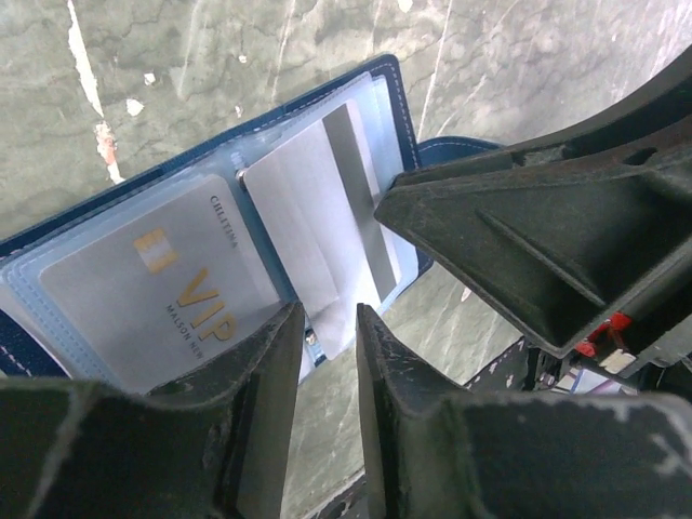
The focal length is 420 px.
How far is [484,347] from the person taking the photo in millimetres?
295

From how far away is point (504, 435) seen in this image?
0.109ft

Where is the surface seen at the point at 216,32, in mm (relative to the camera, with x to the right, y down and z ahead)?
(-37, -66, 120)

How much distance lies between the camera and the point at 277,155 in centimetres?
13.2

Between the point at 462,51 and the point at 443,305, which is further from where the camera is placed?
the point at 443,305

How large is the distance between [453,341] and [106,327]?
0.20 metres

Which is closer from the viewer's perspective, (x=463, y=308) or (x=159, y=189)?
(x=159, y=189)

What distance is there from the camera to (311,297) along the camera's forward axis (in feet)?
0.52

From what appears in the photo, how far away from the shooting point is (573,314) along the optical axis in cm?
13.9

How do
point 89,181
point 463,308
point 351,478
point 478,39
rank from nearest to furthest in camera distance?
point 89,181 → point 478,39 → point 351,478 → point 463,308

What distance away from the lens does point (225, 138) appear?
0.13 m

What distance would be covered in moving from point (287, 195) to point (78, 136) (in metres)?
0.06

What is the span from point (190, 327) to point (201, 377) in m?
0.04

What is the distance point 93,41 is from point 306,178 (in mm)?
68

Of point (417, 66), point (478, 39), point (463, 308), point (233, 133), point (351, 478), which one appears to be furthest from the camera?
point (463, 308)

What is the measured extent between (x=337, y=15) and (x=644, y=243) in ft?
0.41

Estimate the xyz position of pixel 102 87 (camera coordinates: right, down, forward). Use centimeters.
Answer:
(-6.1, -4.4, 10.6)

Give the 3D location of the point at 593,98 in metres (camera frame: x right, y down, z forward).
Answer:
(0.179, -0.118, 0.302)

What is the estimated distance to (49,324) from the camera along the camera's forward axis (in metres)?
0.10

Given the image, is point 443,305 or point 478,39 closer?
point 478,39

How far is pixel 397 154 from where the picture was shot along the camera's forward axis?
0.17 m

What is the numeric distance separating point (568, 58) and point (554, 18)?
0.03 meters

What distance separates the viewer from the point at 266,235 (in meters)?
0.14
